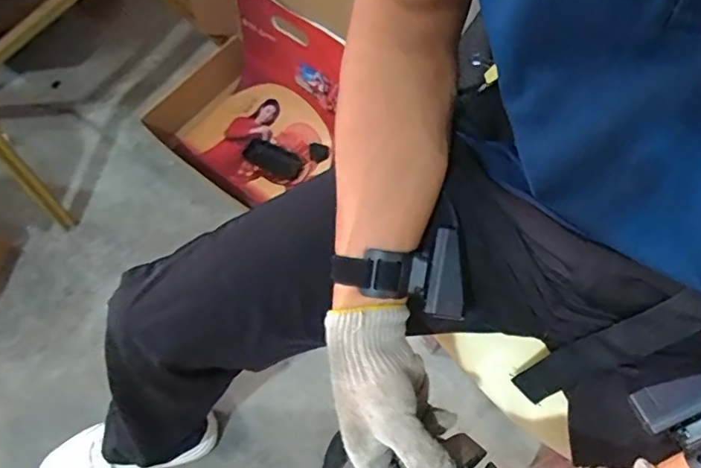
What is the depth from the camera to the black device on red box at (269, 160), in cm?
103.6
